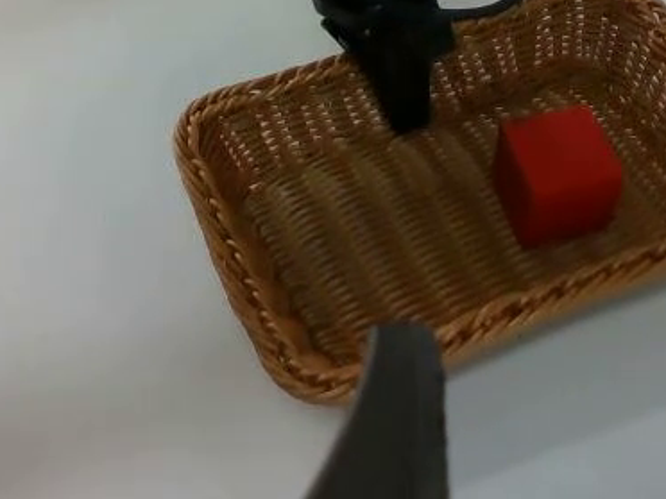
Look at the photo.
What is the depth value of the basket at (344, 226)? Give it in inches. 23.9 inches
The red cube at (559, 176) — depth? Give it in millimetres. 570 millimetres
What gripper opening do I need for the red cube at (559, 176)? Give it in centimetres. 6.9 centimetres
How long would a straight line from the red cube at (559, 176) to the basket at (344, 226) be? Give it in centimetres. 12.1 centimetres
